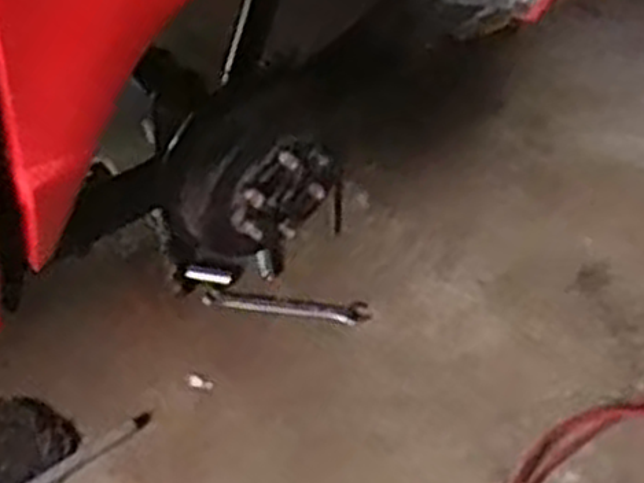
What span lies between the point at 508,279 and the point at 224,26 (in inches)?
28.58

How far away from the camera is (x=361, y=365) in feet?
6.188

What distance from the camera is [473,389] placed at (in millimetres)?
1867

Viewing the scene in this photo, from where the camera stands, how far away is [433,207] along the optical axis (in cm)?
214.2

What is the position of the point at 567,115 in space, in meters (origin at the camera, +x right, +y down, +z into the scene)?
(0.532, -0.276, 2.393)

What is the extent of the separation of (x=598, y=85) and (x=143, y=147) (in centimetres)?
108.3

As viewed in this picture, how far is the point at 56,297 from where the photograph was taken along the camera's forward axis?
1.757 meters

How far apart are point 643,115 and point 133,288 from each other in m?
1.219

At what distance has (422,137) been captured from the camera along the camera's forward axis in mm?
2253

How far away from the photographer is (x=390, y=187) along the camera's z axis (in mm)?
2153

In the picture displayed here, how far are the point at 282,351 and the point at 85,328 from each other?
34.8 centimetres

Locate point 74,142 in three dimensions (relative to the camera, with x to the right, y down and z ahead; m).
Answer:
(-0.245, -0.099, 1.034)

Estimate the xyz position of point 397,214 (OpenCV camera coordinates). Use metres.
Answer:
(0.145, -0.053, 2.111)

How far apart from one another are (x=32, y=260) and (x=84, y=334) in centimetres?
69.4

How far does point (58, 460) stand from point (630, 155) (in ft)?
4.486

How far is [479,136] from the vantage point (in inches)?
90.51

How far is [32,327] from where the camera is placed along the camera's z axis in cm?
176.0

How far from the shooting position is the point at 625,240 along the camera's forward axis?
2.156m
